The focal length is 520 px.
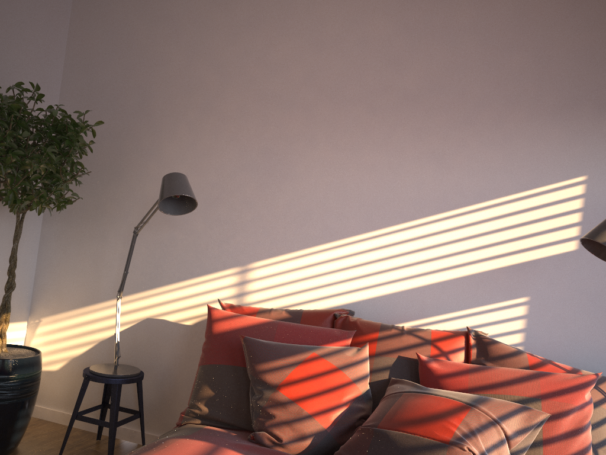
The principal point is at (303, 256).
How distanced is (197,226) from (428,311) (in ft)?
4.82

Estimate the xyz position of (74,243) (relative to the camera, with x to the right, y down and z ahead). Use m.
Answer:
(-1.51, -0.08, 3.47)

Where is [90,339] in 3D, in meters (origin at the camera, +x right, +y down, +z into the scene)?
(-1.38, 0.54, 3.40)

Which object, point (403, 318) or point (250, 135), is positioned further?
point (250, 135)

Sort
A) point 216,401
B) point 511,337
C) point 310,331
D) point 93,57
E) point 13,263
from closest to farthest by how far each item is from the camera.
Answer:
point 216,401, point 310,331, point 511,337, point 13,263, point 93,57

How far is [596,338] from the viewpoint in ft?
8.50

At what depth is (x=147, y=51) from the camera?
11.1 ft

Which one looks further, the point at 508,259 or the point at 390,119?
the point at 390,119

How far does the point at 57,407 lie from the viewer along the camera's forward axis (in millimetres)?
3445

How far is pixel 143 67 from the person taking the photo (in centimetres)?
339

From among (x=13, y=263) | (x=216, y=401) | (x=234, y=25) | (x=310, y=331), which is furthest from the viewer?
(x=234, y=25)

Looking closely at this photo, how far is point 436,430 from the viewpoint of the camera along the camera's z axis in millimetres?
1808

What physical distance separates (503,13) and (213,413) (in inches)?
98.6

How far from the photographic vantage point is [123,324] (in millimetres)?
3335

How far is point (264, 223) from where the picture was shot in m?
3.10

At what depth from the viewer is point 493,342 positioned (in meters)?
2.51

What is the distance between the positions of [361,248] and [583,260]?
112 centimetres

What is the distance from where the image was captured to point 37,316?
3523 millimetres

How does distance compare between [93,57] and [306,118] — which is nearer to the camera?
[306,118]

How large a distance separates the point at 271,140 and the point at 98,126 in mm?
1223

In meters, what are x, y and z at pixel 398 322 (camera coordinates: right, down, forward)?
(0.52, 0.36, 2.86)

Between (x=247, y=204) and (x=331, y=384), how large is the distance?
1.35 m

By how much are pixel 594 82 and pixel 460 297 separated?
1.28m
